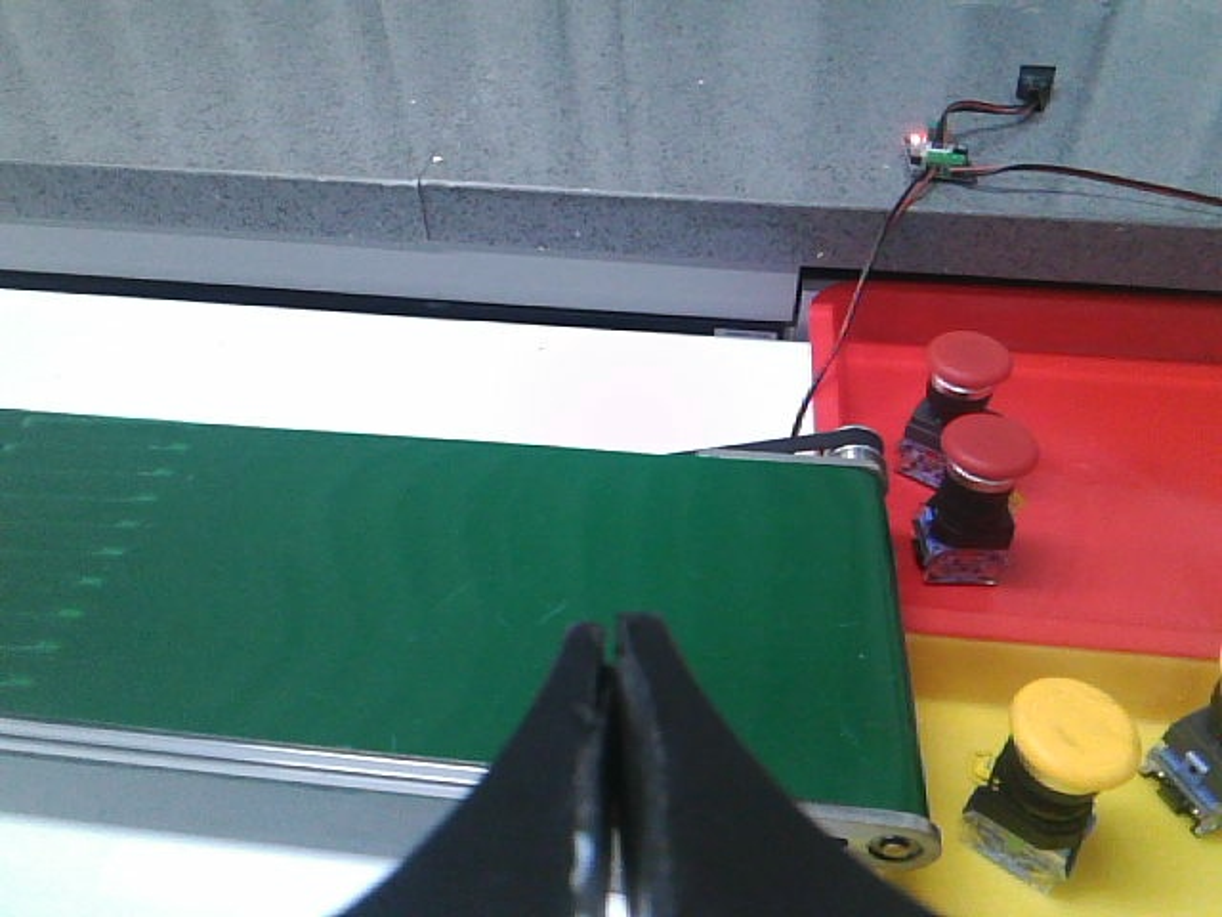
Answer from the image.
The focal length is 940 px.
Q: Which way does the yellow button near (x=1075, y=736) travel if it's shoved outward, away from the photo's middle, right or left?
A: right
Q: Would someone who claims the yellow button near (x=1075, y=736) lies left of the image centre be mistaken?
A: yes
